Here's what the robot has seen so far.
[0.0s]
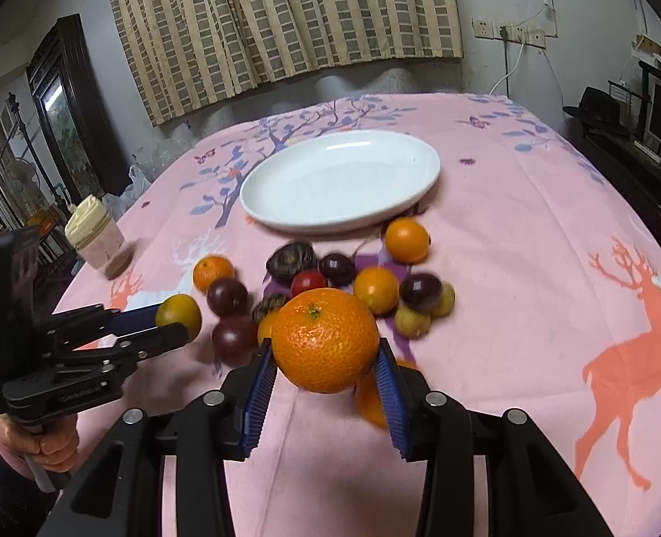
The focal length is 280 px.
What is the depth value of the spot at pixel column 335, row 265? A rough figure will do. 235 mm.
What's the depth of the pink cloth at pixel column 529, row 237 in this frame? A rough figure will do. 225 mm.
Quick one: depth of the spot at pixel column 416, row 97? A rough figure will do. 598 mm.
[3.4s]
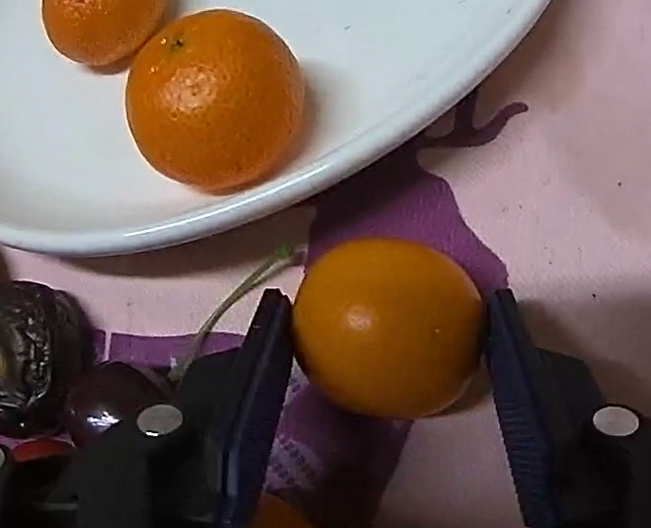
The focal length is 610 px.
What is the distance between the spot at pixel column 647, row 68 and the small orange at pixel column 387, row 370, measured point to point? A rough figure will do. 109 mm.
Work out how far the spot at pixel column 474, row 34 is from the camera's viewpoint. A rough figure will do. 148 mm.
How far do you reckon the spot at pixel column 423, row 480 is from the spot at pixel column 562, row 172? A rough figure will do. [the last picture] 80 mm.
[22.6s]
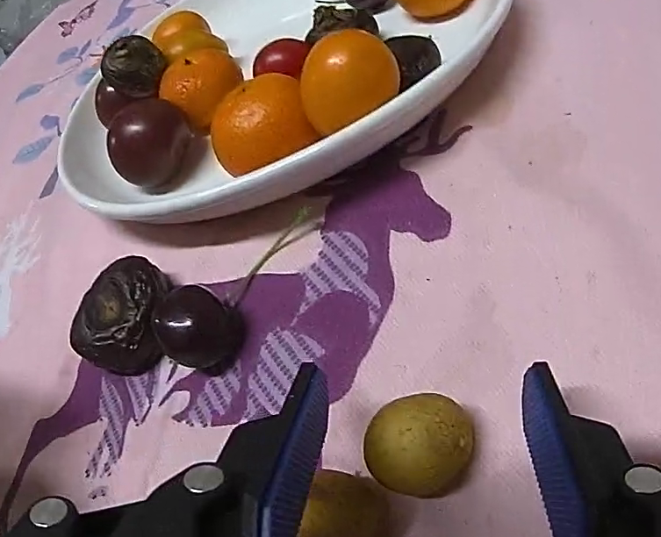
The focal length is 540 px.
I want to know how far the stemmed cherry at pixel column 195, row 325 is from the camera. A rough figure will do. 175 mm.
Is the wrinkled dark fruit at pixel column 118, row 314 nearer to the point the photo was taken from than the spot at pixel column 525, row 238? No.
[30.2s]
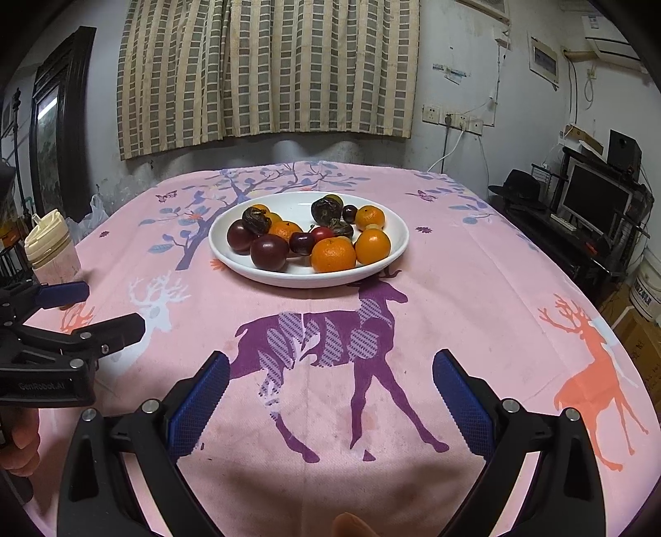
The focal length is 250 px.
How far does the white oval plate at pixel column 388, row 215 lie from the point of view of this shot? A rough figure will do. 367 mm.
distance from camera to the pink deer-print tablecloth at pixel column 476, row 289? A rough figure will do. 262 mm.
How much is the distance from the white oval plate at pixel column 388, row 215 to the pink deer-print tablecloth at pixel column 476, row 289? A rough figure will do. 173 mm.
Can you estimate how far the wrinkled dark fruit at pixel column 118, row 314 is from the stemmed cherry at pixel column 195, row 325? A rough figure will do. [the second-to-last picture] 40 mm.
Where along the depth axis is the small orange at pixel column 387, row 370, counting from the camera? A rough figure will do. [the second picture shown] 111 mm.
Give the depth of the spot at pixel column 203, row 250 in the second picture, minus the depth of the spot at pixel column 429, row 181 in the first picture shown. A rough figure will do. -114 mm.
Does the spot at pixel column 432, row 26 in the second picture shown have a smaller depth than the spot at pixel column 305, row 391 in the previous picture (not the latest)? No.
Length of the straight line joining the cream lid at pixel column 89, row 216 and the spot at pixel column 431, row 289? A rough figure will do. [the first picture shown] 437 mm.
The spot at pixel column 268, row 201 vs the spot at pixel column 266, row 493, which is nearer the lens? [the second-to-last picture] The spot at pixel column 266, row 493.
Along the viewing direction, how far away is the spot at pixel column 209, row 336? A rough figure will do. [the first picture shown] 236 mm.
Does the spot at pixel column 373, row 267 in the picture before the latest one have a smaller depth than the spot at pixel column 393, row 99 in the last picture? Yes.
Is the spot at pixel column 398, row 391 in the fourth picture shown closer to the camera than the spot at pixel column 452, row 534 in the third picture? No.
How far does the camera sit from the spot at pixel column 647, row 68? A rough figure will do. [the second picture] 142 mm.
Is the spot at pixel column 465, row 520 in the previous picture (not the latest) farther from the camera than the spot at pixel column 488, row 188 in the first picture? No.
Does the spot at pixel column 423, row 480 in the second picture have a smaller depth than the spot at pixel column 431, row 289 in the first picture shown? Yes.
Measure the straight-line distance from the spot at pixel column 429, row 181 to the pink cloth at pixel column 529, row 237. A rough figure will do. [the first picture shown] 119 mm.
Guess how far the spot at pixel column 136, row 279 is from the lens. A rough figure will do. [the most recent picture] 263 mm.
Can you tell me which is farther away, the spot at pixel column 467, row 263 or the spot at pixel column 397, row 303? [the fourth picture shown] The spot at pixel column 467, row 263.
